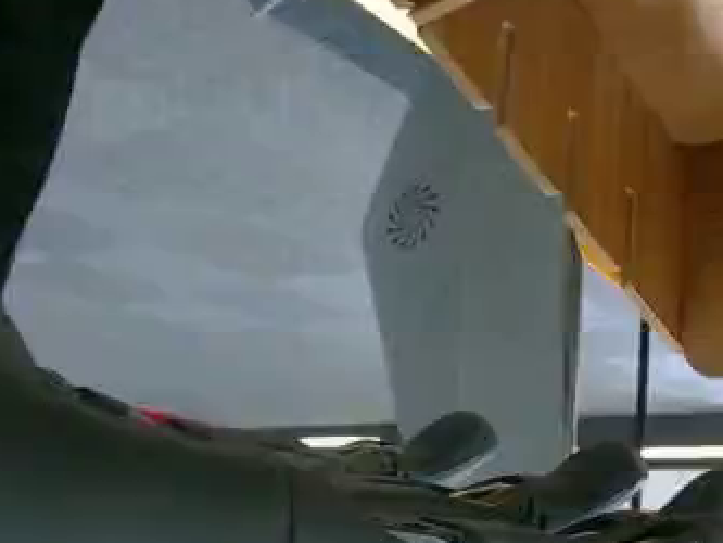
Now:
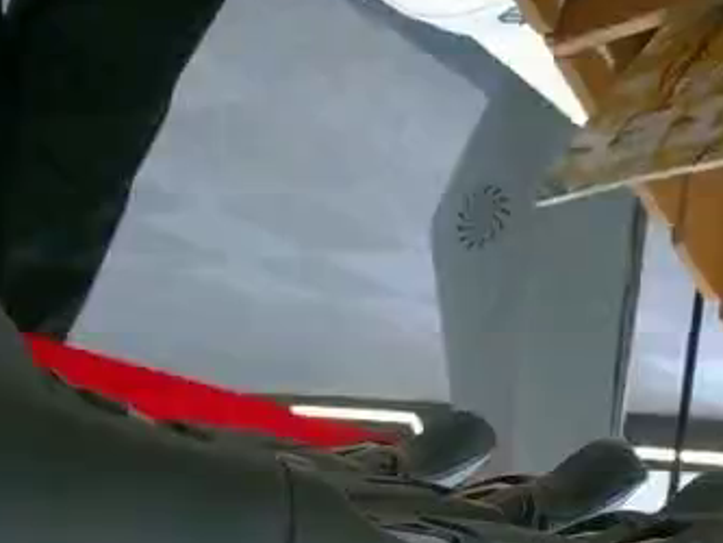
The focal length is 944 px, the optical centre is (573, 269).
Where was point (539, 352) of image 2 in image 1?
[479, 349]
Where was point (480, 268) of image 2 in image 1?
[413, 269]
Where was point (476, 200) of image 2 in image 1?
[403, 202]
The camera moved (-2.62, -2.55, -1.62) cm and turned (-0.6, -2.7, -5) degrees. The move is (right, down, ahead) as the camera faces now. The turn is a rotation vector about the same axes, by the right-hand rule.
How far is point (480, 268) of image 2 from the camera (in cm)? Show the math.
Match in image 1: (413, 269)
Lens distortion: small
With the camera's turn undone = (413, 269) rotated by (0.6, 2.7, 5) degrees = (459, 247)
Shift in x = 459 − 480 = -21 px
Pixels from centre = 459 − 573 = -114 px
Depth = (focal length × move right − pixels from centre × move ahead) / shift = (944 × (-2.62) − (-114) × (-1.62)) / (-21) = (-2473.28 − 184.68) / (-21) = -2657.96 / (-21) = 126.6 cm
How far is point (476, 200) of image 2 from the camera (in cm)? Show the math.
Match in image 1: (403, 202)
Lens distortion: small
With the camera's turn undone = (403, 202) rotated by (0.6, 2.7, 5) degrees = (455, 180)
Shift in x = 455 − 476 = -21 px
Pixels from centre = 455 − 573 = -118 px
Depth = (focal length × move right − pixels from centre × move ahead) / shift = (944 × (-2.62) − (-118) × (-1.62)) / (-21) = (-2473.28 − 191.16) / (-21) = -2664.44 / (-21) = 126.9 cm
